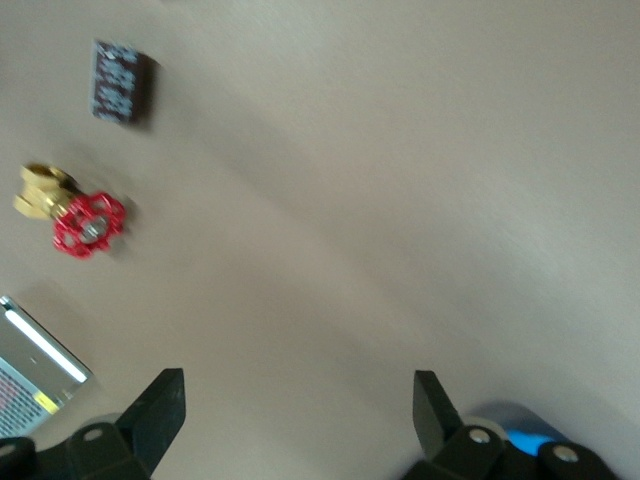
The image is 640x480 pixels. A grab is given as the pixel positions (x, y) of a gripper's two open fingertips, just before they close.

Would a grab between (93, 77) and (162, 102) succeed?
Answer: Yes

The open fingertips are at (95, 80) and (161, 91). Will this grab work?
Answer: Yes

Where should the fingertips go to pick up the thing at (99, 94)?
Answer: [[84, 71], [172, 93]]

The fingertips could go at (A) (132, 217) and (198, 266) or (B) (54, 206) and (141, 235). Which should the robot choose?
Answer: B

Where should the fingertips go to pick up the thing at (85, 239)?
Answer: [[87, 267], [107, 171]]

